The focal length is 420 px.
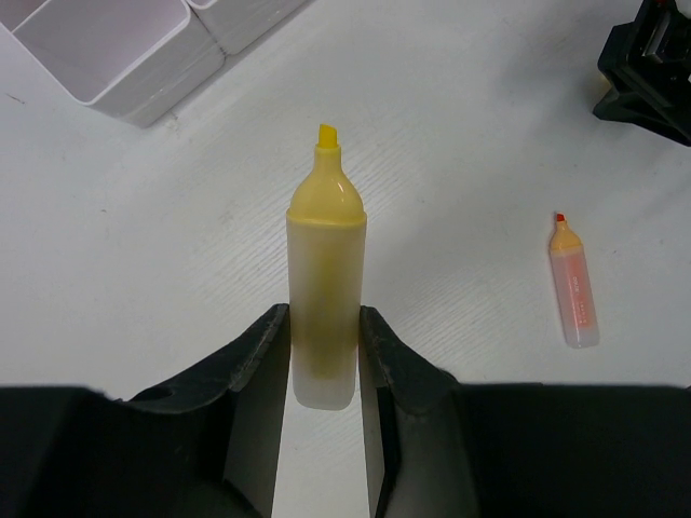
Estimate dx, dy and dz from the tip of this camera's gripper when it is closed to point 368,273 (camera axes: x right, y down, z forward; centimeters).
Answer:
(2.7, -1.1, 18.5)

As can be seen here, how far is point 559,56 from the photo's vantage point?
314 millimetres

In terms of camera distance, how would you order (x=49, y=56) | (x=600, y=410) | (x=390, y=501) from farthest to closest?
(x=49, y=56) → (x=390, y=501) → (x=600, y=410)

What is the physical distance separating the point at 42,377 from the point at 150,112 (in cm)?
24.2

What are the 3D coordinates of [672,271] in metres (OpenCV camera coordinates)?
(0.254, 0.004, 0.321)

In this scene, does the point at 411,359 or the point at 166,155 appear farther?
the point at 166,155

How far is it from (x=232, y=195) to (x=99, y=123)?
0.408ft

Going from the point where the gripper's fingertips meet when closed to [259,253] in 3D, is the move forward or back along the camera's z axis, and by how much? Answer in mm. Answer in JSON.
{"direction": "forward", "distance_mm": 189}

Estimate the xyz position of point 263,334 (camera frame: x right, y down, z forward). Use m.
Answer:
(-0.021, 0.018, 0.112)

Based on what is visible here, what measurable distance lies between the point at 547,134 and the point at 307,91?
0.188 meters

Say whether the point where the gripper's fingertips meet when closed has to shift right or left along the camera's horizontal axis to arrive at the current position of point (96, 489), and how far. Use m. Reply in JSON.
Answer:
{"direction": "left", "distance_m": 0.016}

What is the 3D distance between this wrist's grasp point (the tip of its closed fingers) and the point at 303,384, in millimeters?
29

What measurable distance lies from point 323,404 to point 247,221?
20.9 centimetres

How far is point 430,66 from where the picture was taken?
0.321 m

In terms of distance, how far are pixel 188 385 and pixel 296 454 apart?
0.994 ft

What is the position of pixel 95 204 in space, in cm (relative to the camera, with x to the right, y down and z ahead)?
(-20.2, -5.0, 34.3)

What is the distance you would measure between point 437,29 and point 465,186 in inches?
4.75

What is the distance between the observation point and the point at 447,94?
32.1cm

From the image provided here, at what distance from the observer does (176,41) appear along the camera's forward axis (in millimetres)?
267

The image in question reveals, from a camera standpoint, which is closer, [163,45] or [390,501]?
[390,501]

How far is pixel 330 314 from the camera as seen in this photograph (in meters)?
0.135

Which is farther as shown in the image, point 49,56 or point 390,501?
point 49,56

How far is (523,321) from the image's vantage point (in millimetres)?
330

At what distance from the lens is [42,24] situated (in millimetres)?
251

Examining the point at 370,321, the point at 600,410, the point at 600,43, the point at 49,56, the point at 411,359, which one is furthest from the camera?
the point at 600,43

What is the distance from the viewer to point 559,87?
316 mm

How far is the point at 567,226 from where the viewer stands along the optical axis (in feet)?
1.038
